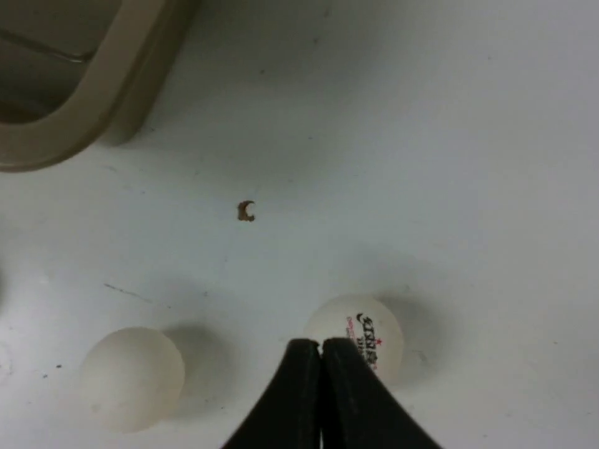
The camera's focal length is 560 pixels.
Find the distance between the spot at pixel 20,366 and the camera.

9 inches

What's the z-distance of the spot at pixel 407,275 from the camera?

10 inches

distance camera the spot at pixel 209,283

10 inches

How far does the spot at pixel 121,269 lie from the point of view of this shot?

9 inches

